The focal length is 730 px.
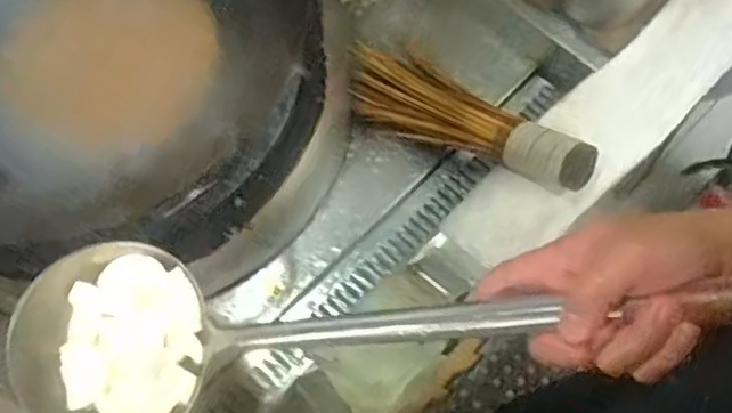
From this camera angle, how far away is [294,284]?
0.79 metres

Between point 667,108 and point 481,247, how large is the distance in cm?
24.9

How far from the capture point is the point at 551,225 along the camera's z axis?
2.343ft

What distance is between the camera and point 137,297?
0.55m

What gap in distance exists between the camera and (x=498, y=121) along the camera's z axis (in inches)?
28.72

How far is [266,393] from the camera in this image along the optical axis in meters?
0.73

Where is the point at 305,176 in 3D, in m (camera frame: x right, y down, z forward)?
(-0.068, -0.033, 0.809)

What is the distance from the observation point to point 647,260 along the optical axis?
391 millimetres

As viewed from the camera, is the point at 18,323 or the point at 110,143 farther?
the point at 110,143

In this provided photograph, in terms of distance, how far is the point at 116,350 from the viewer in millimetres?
532

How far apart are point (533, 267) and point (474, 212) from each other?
0.28m

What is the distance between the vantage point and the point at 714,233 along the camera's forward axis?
0.41 metres

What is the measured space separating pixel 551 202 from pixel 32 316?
0.48 metres

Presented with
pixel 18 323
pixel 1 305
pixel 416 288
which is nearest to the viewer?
pixel 18 323

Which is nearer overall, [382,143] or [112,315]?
[112,315]

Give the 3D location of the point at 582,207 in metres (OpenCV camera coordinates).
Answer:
(0.214, 0.001, 0.725)

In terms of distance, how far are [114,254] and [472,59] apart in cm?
51.2

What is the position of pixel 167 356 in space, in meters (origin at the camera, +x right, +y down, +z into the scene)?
(-0.145, 0.109, 0.533)

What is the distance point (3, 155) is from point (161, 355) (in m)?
0.25

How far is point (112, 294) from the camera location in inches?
21.47

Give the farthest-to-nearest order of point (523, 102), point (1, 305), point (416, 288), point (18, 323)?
point (523, 102) > point (1, 305) > point (416, 288) > point (18, 323)

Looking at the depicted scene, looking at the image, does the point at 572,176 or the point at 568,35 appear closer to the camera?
the point at 572,176

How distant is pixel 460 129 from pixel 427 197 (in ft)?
0.31
